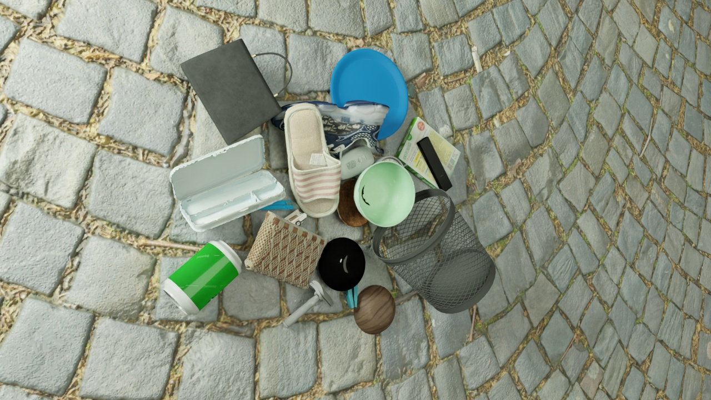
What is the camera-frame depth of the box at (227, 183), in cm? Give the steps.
Edge pixels: (181, 212), (273, 176)
Physical size across the line of sight ~ 19.8 cm
Apparent size = sqrt((273 - 181)**2 + (212 - 176)**2) = 99 px
Focal length ~ 510 px
Depth = focal length * physical size / apparent size = 510 * 19.8 / 99 = 102.0 cm
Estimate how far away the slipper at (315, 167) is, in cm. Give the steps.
Edge pixels: (308, 103), (319, 217)
Physical size across the line of sight ~ 24.9 cm
Apparent size = sqrt((319 - 308)**2 + (217 - 103)**2) = 115 px
Depth = focal length * physical size / apparent size = 510 * 24.9 / 115 = 110.4 cm
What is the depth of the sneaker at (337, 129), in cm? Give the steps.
Edge pixels: (271, 122), (384, 120)
Physical size across the line of sight ~ 25.5 cm
Apparent size = sqrt((384 - 271)**2 + (122 - 120)**2) = 113 px
Depth = focal length * physical size / apparent size = 510 * 25.5 / 113 = 115.1 cm
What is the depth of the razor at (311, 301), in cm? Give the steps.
Edge pixels: (282, 323), (331, 298)
Physical size across the line of sight ~ 12.1 cm
Apparent size = sqrt((331 - 282)**2 + (323 - 298)**2) = 55 px
Depth = focal length * physical size / apparent size = 510 * 12.1 / 55 = 112.2 cm
